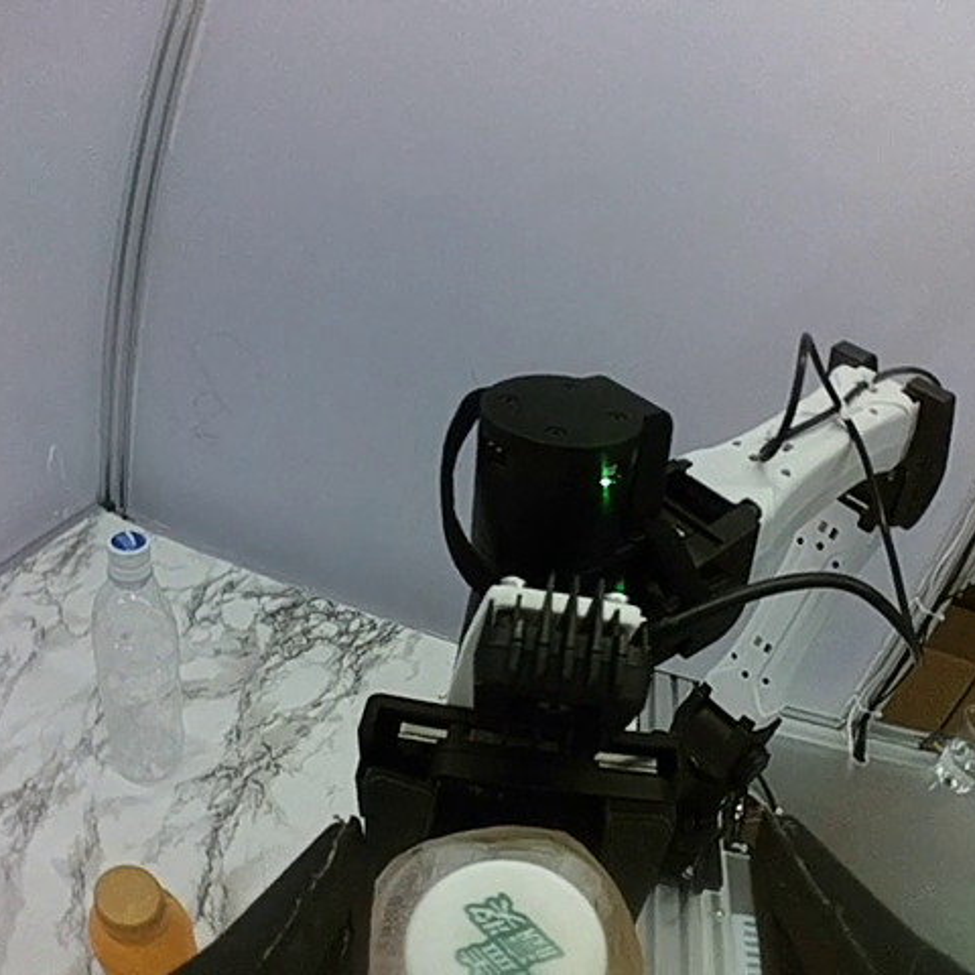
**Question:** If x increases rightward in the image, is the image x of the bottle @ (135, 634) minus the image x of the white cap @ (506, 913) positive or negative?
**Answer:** negative

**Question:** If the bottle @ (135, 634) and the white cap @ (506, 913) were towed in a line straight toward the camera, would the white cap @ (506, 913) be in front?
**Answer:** yes

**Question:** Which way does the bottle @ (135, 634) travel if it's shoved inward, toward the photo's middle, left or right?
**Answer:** right

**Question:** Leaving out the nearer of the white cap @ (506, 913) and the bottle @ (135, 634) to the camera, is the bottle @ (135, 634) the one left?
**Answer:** yes

